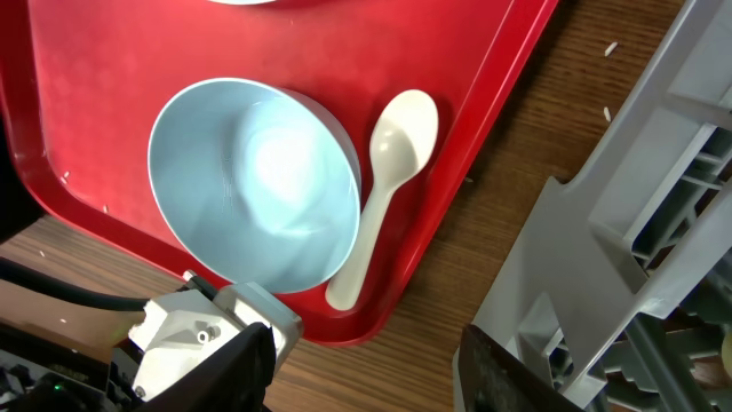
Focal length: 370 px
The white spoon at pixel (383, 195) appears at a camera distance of 0.208 m.
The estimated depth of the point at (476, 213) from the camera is 0.213 m.
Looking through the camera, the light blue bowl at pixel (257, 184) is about 0.237 m away.
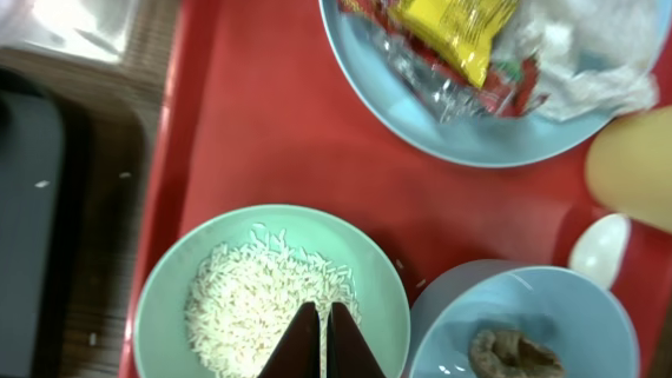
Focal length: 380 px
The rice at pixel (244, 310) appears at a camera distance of 0.196 m.
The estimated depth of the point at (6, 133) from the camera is 0.182 m.
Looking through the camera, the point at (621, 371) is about 0.197 m away.
